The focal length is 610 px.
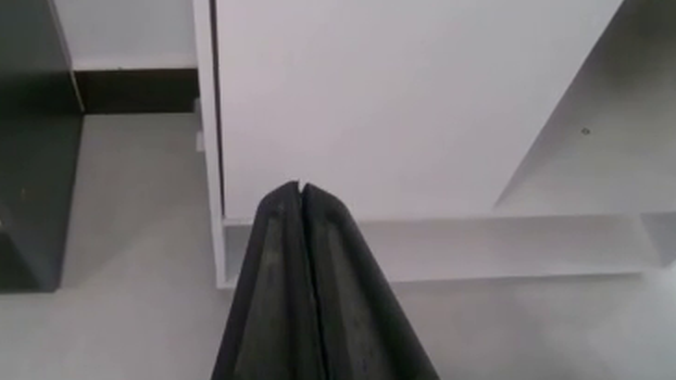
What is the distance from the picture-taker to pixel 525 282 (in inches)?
30.55

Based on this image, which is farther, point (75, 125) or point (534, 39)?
point (75, 125)

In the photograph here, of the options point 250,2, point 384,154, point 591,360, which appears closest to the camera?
point 250,2

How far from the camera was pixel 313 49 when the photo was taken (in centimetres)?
43.4

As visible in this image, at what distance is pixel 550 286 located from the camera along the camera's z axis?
2.555 ft

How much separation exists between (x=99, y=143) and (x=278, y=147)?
0.404 m

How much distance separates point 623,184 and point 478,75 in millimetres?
283

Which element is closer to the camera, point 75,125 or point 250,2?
point 250,2

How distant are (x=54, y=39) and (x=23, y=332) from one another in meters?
0.351

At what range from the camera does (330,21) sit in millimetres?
417

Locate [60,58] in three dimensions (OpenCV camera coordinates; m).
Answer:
(-0.348, -0.165, 0.730)

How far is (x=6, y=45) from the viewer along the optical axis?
55.4cm

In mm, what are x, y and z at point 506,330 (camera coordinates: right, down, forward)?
(194, 166, 735)

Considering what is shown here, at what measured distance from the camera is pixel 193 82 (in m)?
0.823

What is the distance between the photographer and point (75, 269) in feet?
2.290

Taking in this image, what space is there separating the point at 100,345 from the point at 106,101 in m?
0.350

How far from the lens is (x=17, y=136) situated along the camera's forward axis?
571 mm

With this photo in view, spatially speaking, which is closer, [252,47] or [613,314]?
[252,47]

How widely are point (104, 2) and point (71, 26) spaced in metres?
0.059

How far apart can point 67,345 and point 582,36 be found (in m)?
0.583

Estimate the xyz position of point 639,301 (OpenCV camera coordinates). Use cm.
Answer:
(36.1, 13.7, 78.3)

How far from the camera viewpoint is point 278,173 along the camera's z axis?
21.23 inches

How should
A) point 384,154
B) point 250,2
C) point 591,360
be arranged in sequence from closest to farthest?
point 250,2 → point 384,154 → point 591,360
